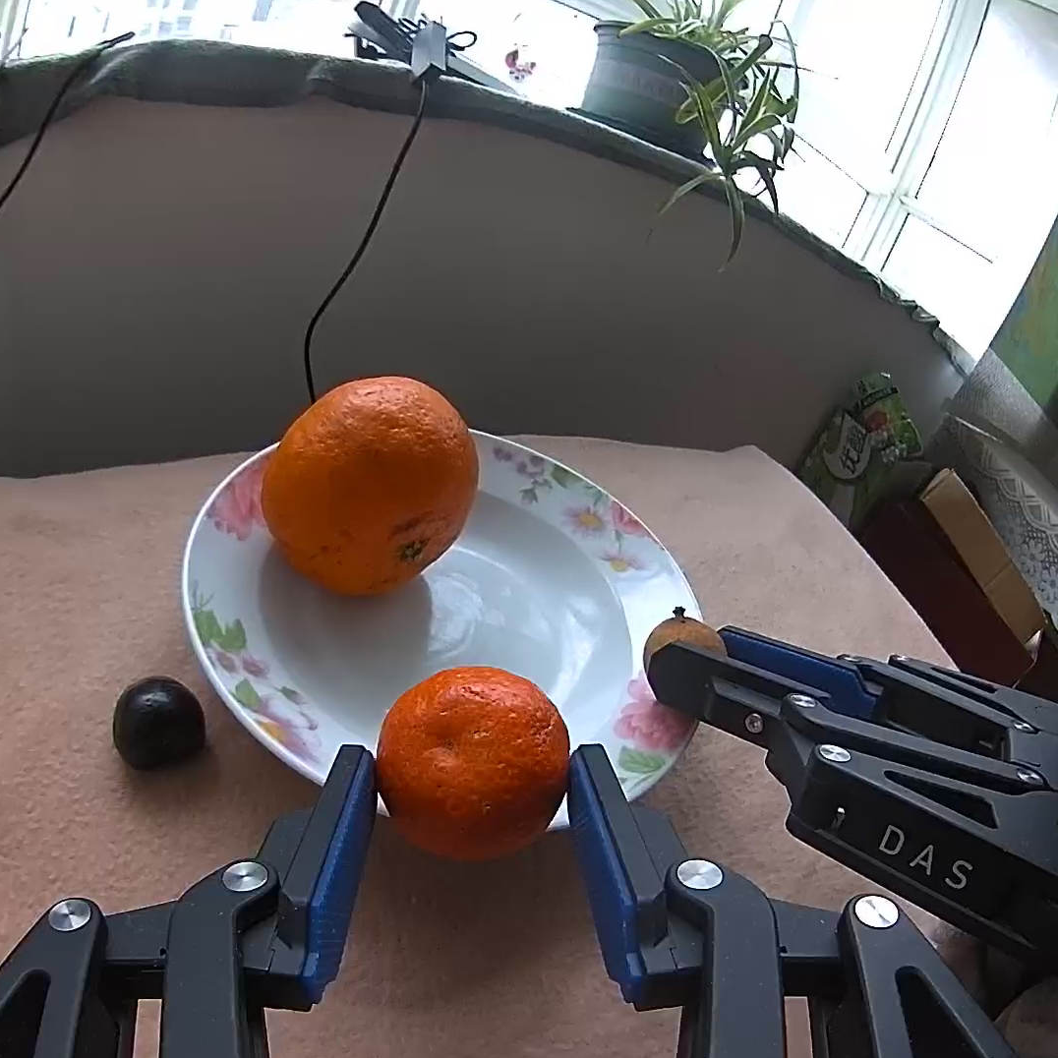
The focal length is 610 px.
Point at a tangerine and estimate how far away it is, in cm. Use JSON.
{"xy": [473, 759], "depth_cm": 10.9}
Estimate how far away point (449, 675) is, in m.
0.12
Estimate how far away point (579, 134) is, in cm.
32.5
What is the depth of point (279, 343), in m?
0.36
